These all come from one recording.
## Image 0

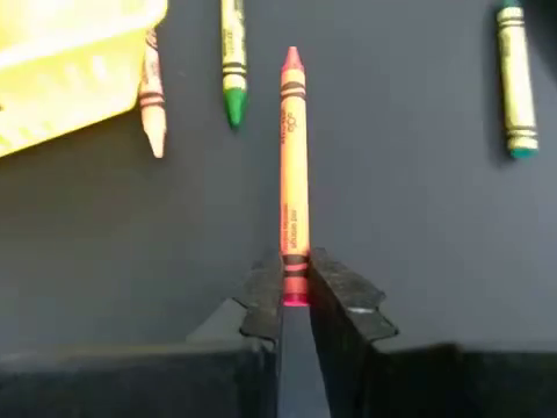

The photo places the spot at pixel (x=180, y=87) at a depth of six inches.
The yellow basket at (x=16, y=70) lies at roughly three inches from the camera.
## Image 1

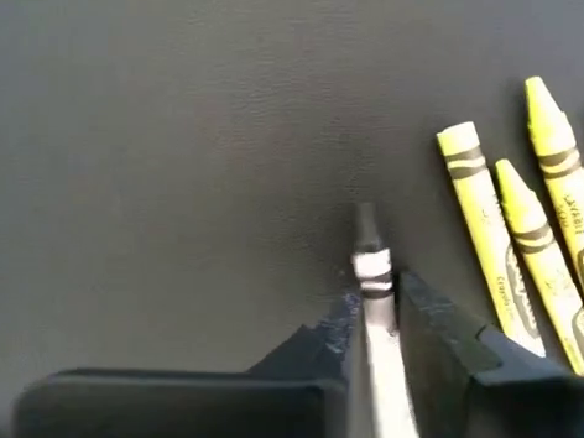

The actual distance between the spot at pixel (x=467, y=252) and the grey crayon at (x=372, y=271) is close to one inch.
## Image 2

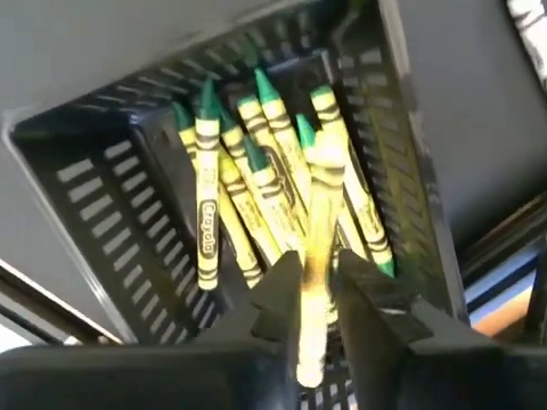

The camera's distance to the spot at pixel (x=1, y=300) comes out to eight inches.
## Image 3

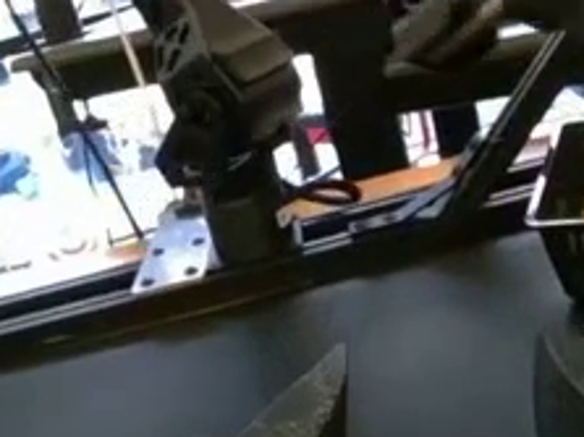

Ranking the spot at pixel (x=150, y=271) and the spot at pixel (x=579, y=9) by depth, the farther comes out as the spot at pixel (x=150, y=271).
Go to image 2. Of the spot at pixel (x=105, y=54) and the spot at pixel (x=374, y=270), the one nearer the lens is the spot at pixel (x=374, y=270).
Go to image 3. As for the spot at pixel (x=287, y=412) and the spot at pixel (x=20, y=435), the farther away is the spot at pixel (x=20, y=435).
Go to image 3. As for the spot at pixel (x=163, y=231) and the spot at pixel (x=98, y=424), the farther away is the spot at pixel (x=163, y=231).
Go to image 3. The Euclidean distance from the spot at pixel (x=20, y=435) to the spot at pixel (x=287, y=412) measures seventeen inches.
